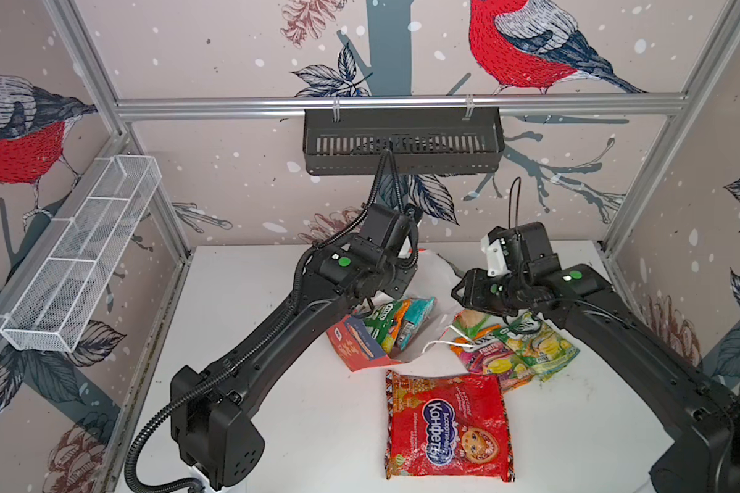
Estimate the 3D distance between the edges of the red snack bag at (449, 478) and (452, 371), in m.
0.213
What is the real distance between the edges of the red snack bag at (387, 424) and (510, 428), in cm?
23.4
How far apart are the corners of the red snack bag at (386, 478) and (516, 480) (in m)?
0.235
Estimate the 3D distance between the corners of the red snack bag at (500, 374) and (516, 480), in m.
0.203
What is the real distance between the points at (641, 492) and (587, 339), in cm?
19.9
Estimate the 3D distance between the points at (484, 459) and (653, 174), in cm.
77.3
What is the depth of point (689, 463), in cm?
44.1
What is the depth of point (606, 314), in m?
0.540
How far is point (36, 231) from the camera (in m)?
0.759
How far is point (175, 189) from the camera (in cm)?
112.4
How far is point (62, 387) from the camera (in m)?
0.817
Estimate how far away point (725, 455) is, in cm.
43.0
